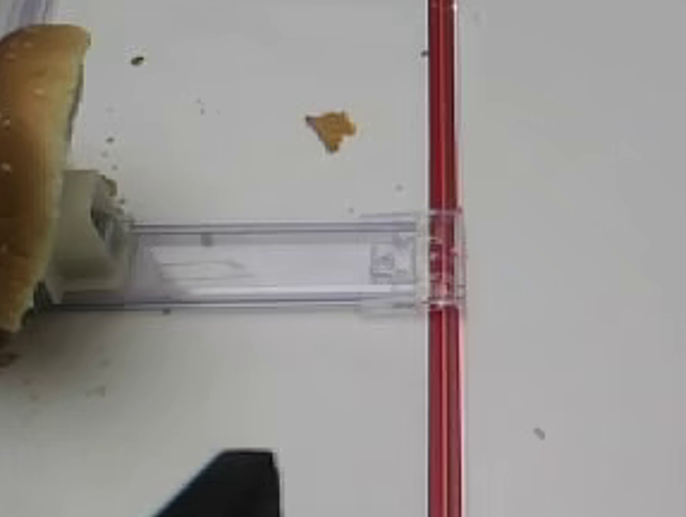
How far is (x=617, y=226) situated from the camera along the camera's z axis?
36.2 centimetres

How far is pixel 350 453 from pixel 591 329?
8.0 centimetres

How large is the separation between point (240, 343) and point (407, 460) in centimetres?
6.2

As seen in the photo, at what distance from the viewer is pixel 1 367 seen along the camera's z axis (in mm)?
349

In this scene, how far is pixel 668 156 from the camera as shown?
1.240 ft

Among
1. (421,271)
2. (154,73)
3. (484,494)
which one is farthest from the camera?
(154,73)

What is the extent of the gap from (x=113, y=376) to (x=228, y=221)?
0.060m

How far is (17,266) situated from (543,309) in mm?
147

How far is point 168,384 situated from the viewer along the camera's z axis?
34.5cm

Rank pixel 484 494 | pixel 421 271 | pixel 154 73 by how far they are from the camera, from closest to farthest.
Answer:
pixel 484 494
pixel 421 271
pixel 154 73

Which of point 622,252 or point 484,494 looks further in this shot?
point 622,252

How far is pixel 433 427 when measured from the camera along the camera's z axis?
329 millimetres

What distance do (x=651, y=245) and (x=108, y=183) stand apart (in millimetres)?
164

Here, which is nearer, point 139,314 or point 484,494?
point 484,494

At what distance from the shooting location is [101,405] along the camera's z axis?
0.341 m

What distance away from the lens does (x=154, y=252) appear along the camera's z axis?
369 mm

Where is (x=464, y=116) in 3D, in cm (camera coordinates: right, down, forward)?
(4.1, -4.8, 39.3)

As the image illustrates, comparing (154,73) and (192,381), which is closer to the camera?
(192,381)

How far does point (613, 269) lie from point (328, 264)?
0.088 m

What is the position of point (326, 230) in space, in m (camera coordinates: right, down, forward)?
(-0.005, -0.009, 0.369)

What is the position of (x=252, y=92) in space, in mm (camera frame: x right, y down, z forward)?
(-31, -57, 405)

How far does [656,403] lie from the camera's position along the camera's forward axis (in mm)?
327

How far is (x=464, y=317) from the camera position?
0.348m
